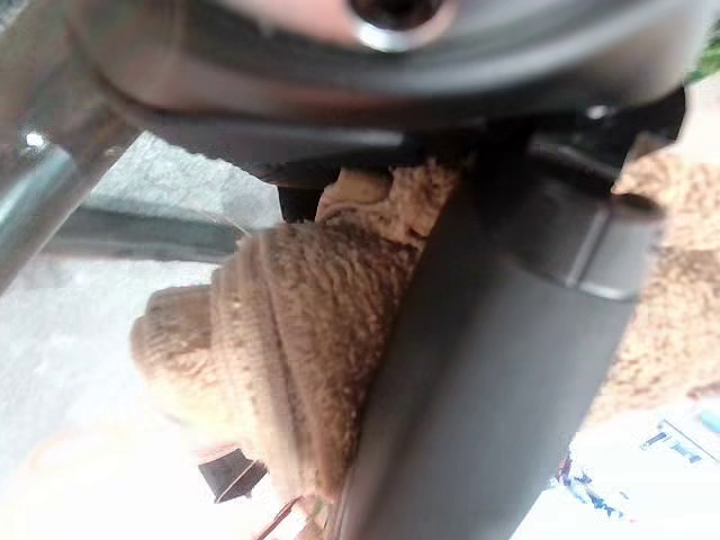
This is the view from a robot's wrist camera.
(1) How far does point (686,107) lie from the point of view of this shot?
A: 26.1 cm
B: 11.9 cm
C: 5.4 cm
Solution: C
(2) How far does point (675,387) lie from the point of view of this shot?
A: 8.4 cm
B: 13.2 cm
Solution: A
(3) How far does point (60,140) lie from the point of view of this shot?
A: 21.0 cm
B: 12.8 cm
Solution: B
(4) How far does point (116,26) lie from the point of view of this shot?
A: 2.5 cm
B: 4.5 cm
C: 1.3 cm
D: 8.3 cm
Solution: B
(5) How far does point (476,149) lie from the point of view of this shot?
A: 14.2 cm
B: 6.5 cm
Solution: B
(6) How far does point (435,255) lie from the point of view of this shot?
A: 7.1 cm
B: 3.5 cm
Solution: A
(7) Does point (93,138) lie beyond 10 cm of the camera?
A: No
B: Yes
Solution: B
